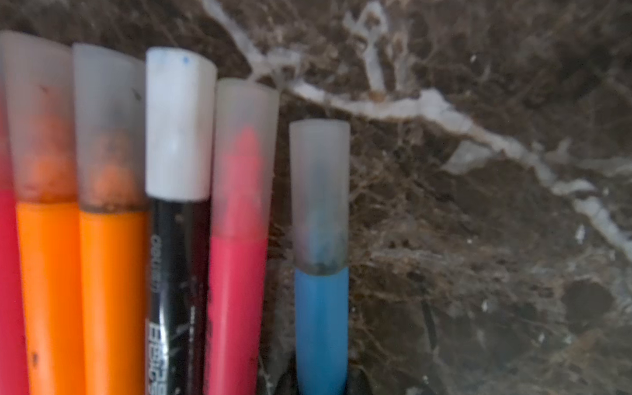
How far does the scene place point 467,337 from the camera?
0.296 ft

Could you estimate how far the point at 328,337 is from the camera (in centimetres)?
7.6

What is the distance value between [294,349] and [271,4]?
9.3 centimetres

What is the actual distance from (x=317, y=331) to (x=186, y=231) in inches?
1.62

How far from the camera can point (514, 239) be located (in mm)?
86

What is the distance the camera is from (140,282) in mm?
80

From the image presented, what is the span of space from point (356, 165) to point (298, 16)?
39mm

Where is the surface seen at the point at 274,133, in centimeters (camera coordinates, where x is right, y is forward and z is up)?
(-1.1, 7.7, 1.5)

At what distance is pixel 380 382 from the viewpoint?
9.3 centimetres

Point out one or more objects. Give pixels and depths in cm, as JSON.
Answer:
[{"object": "white cap", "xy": [178, 123], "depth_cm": 7.0}, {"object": "blue pen", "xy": [322, 323], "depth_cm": 7.5}, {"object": "black pen", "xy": [176, 306], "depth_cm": 7.6}, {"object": "pen caps", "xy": [40, 115], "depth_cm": 7.2}]

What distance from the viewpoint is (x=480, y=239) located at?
86 millimetres

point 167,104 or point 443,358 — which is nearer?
point 167,104

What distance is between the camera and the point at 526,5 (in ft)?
0.256

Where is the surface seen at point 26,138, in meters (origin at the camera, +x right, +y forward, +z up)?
(-0.070, 0.073, 0.013)

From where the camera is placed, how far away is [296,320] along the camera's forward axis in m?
0.079

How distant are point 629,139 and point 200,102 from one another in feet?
0.378
